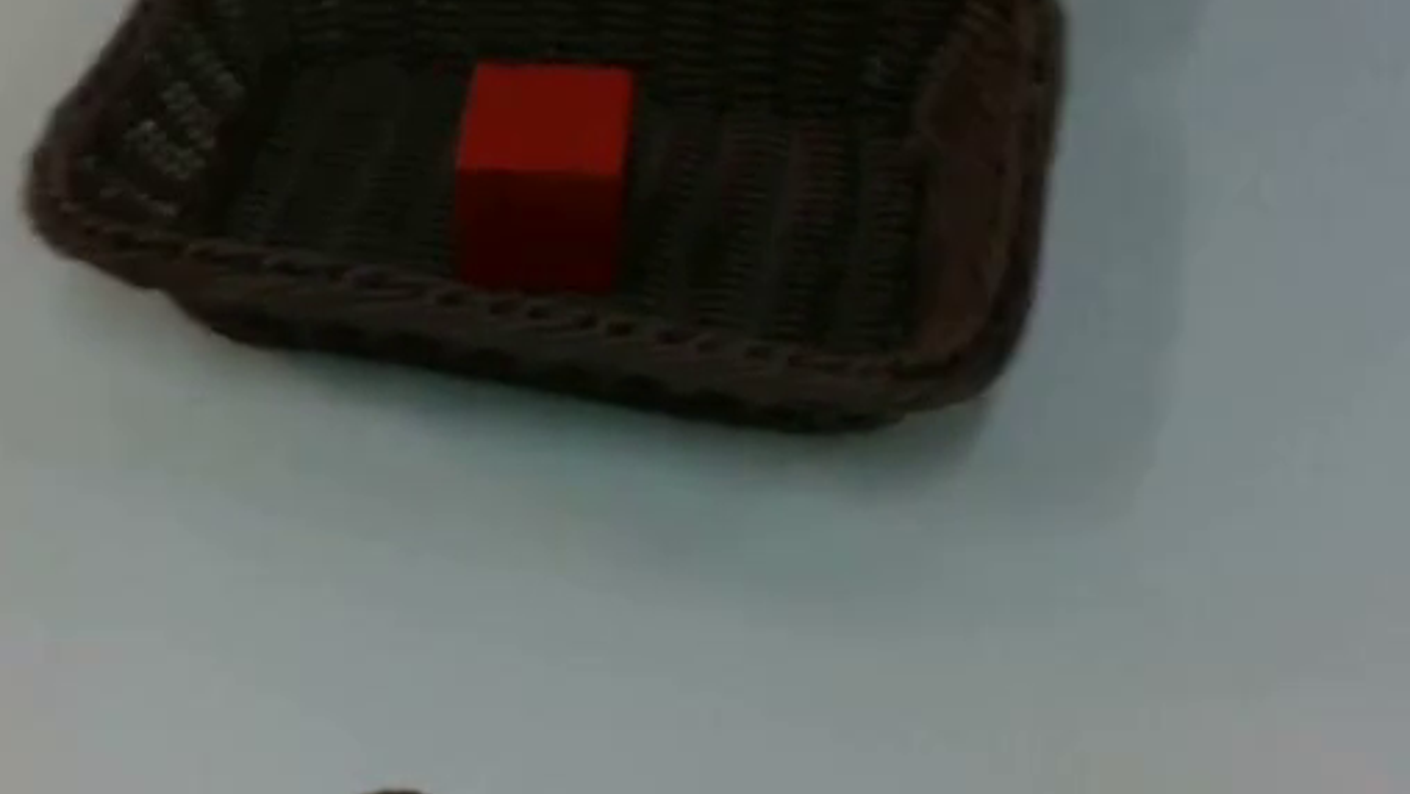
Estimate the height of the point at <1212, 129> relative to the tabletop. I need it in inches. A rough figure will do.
About 0in
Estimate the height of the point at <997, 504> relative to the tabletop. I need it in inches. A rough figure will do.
About 0in
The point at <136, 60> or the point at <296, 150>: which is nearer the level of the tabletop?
The point at <296, 150>
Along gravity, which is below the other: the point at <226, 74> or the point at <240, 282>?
The point at <226, 74>
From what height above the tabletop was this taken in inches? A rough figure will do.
About 15in
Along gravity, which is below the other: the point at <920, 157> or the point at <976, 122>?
The point at <920, 157>
